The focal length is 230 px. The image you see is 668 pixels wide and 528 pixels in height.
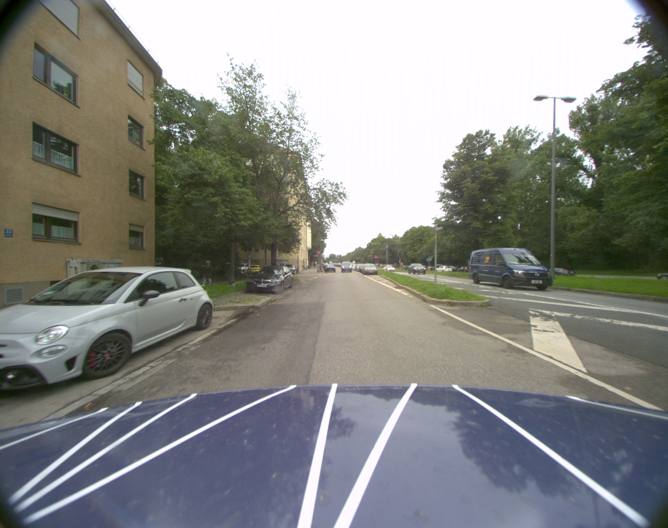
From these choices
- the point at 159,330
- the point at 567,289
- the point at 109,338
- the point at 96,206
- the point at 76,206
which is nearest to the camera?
the point at 109,338

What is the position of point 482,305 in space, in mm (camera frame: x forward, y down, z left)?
(7578, 1246, -4753)

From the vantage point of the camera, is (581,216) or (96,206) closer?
(96,206)

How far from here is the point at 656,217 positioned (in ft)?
87.1

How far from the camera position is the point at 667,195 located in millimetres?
12361

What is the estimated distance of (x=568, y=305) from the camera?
8.31m

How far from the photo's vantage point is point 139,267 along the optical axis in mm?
12682

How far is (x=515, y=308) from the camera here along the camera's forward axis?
7745 mm

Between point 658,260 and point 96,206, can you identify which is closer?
point 96,206

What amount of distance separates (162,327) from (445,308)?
7.53m

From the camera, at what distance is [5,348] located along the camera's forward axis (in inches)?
105

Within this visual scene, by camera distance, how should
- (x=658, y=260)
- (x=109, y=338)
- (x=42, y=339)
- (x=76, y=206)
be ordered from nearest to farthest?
1. (x=42, y=339)
2. (x=109, y=338)
3. (x=76, y=206)
4. (x=658, y=260)

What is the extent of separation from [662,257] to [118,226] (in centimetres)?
6503

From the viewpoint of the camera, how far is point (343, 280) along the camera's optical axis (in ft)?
70.3

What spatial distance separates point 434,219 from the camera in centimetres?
3058

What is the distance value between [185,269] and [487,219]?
3172 centimetres

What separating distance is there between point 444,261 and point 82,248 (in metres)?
84.4

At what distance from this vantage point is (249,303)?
366 inches

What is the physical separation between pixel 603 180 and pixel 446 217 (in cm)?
2528

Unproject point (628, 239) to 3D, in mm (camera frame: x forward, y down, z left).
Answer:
(30328, -3449, -37893)

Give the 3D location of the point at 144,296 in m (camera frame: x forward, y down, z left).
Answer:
(4.56, 0.58, 3.70)

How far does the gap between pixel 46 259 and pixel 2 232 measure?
1.39 metres

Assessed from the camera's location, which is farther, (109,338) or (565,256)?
(565,256)
